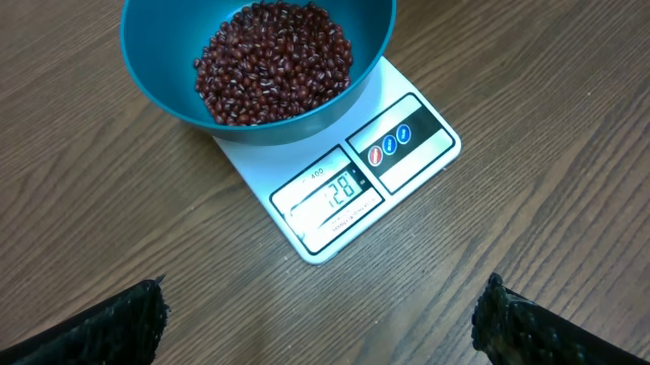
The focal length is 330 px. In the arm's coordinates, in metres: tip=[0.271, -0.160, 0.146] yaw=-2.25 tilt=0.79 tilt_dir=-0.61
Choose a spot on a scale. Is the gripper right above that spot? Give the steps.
Scale: pixel (328, 180)
Where the gripper would land: (338, 298)
Error right in the picture ≈ -0.007 m
Error up in the picture ≈ 0.084 m
Picture right, in the arm's axes = (cos(yaw), sin(yaw)) = (cos(-2.25), sin(-2.25)) = (-0.628, -0.778)
Picture up, in the arm's axes = (-sin(yaw), cos(yaw)) = (0.778, -0.628)
Move = error right * picture right + error up * picture up = -0.007 * (-0.628, -0.778) + 0.084 * (0.778, -0.628) = (0.070, -0.047) m
Target = tip + move = (0.271, -0.160) + (0.070, -0.047) = (0.341, -0.207) m
Distance to move = sqrt(0.070^2 + (-0.047)^2) = 0.084 m
Lined up (within 0.02 m)? 0.084 >= 0.02, so no
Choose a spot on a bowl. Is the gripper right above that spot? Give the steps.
Bowl: pixel (170, 26)
Where the gripper would land: (338, 298)
Error right in the picture ≈ -0.118 m
Error up in the picture ≈ 0.183 m
Picture right, in the arm's axes = (cos(yaw), sin(yaw)) = (cos(-2.25), sin(-2.25)) = (-0.628, -0.778)
Picture up, in the arm's axes = (-sin(yaw), cos(yaw)) = (0.778, -0.628)
Move = error right * picture right + error up * picture up = -0.118 * (-0.628, -0.778) + 0.183 * (0.778, -0.628) = (0.216, -0.023) m
Target = tip + move = (0.271, -0.160) + (0.216, -0.023) = (0.487, -0.183) m
Distance to move = sqrt(0.216^2 + (-0.023)^2) = 0.217 m
Lined up (within 0.02 m)? 0.217 >= 0.02, so no
